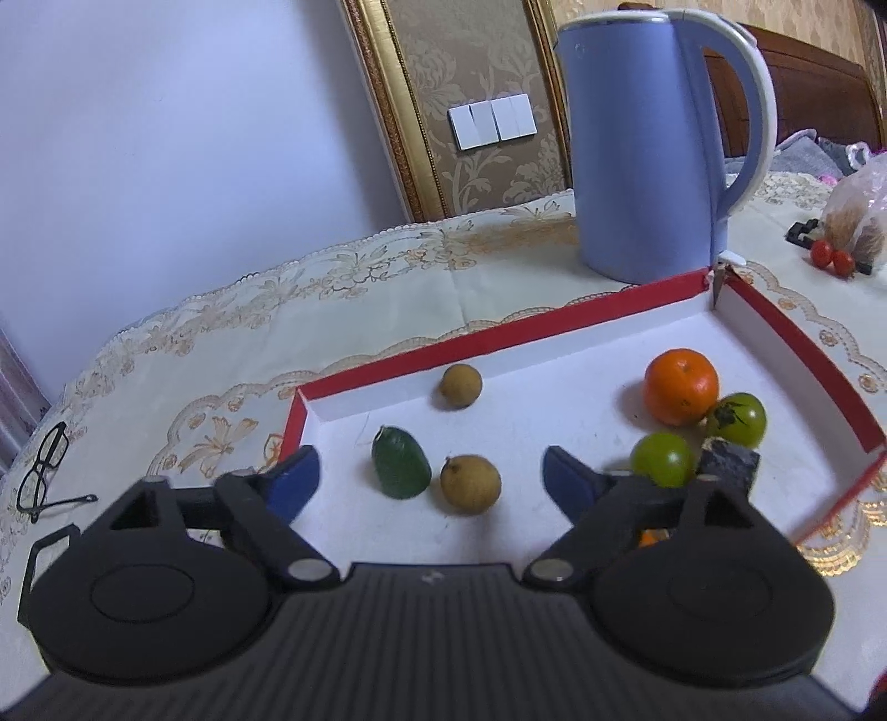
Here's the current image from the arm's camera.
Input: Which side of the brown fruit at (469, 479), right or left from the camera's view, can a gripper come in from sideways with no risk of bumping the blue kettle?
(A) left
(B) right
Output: A
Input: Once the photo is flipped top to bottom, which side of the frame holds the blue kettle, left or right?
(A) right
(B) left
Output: A
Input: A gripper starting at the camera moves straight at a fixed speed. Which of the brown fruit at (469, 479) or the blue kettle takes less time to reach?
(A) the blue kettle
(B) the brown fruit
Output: B
